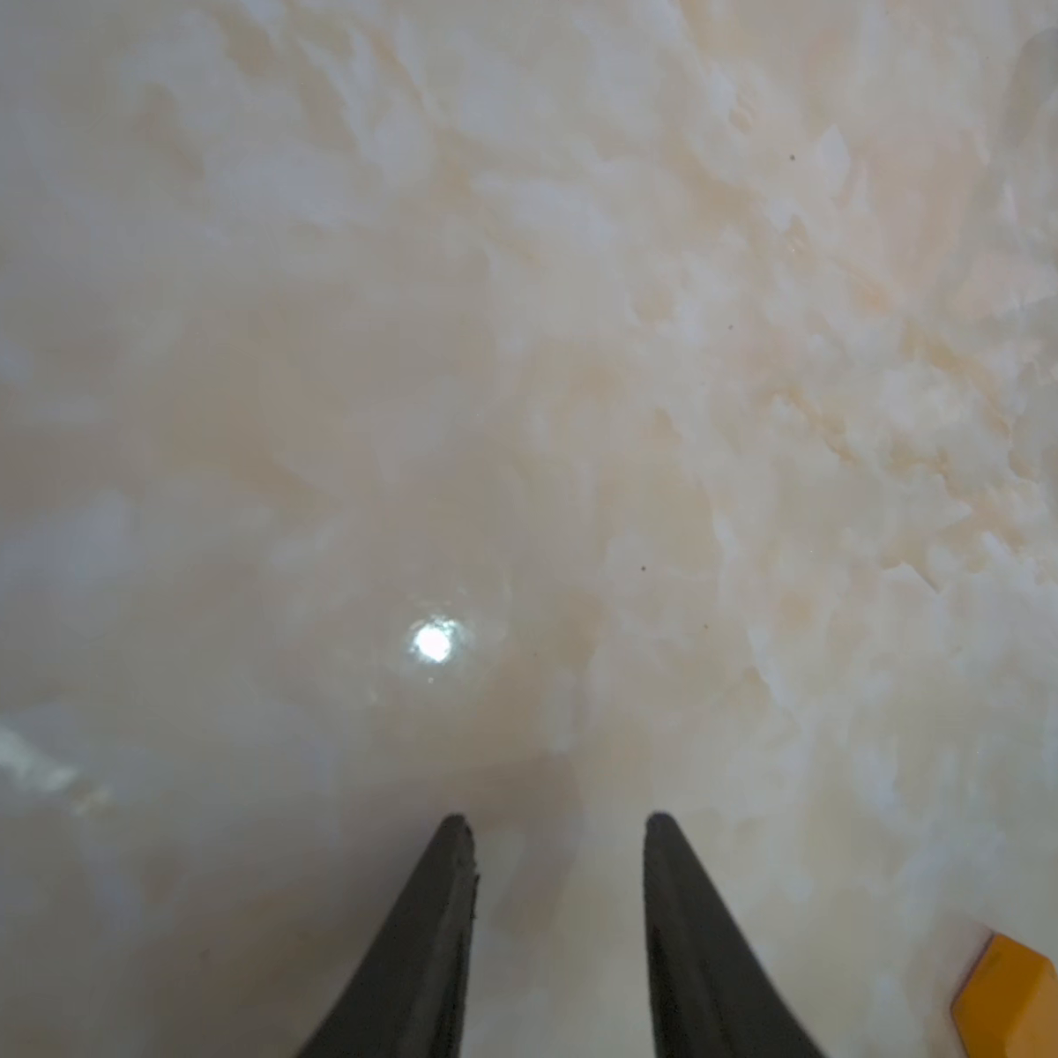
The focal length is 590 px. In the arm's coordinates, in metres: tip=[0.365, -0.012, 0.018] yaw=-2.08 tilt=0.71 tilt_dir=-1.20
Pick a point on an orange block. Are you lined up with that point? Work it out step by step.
Orange block: pixel (1015, 999)
Spot straight below the gripper: (534, 827)
Offset right in the image ≈ 0.135 m
Offset up in the image ≈ -0.065 m
Image right, in the arm's axes = (cos(yaw), sin(yaw)) = (cos(-2.08), sin(-2.08)) = (-0.487, -0.873)
Image up, in the arm's axes = (-sin(yaw), cos(yaw)) = (0.873, -0.487)
Move = offset right × image right + offset up × image up = 0.135 × (-0.487, -0.873) + (-0.065) × (0.873, -0.487) = (-0.122, -0.086) m
New position = tip + move = (0.365, -0.012) + (-0.122, -0.086) = (0.243, -0.098) m
Distance to move = √((-0.122)² + (-0.086)²) = 0.149 m
Lined up (within 0.02 m)? 0.149 ≥ 0.02, so no
